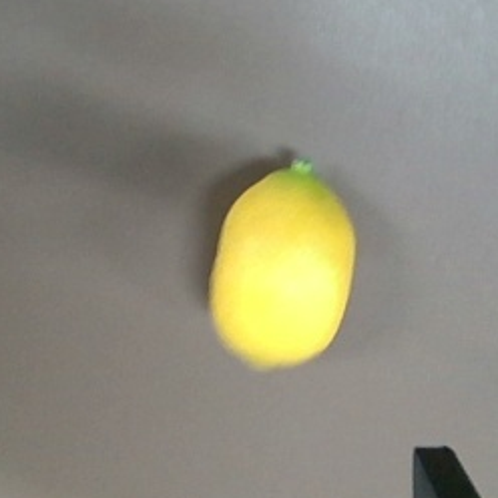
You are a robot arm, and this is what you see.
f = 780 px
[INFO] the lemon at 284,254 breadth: 6 centimetres
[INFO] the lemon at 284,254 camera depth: 31 centimetres
